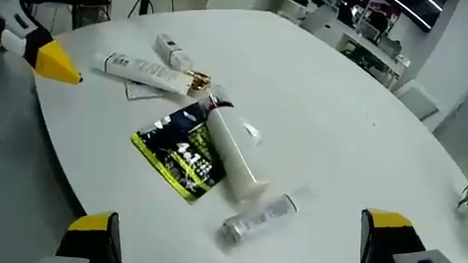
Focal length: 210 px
closer to camera (the white tube at (x=148, y=73) vs the white bottle at (x=233, y=140)) - the white bottle
object width the white bottle at (x=233, y=140) - 4.6 cm
